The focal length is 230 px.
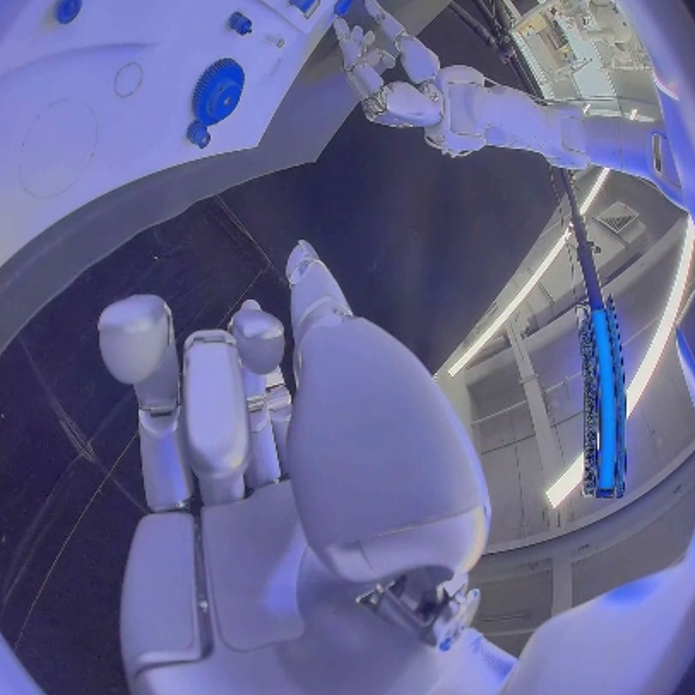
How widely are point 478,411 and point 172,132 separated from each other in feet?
10.811

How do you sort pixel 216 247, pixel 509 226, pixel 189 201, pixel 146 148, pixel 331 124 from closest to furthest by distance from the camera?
pixel 146 148 < pixel 189 201 < pixel 331 124 < pixel 216 247 < pixel 509 226

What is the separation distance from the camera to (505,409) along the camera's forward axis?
243.8 centimetres

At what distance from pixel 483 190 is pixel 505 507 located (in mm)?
2611

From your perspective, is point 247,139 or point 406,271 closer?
point 247,139

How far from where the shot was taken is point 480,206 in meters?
0.971

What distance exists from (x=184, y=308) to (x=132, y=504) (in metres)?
0.524

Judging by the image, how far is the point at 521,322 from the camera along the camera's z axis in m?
2.555

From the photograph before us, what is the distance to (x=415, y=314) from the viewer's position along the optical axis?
1257 mm

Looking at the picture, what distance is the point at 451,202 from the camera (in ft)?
3.179

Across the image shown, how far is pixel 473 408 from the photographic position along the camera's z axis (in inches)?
109.65

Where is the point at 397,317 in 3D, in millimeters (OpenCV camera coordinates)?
(282, -132, 1269)

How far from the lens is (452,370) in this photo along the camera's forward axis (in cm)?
240.1

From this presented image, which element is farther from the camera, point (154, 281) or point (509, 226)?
point (509, 226)

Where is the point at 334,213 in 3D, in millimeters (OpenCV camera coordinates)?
(-51, -495, 990)

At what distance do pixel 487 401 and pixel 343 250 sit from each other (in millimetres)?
2608

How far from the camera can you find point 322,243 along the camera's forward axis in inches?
41.36

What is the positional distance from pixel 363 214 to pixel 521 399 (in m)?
2.665

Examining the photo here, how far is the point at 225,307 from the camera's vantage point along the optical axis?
782 mm

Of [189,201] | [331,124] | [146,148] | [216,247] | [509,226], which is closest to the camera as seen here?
[146,148]

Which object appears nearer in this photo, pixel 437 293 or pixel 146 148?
pixel 146 148

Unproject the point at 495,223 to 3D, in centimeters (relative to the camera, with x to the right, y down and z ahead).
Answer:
(78.3, -50.4, 100.7)

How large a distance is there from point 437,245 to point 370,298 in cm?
41.1
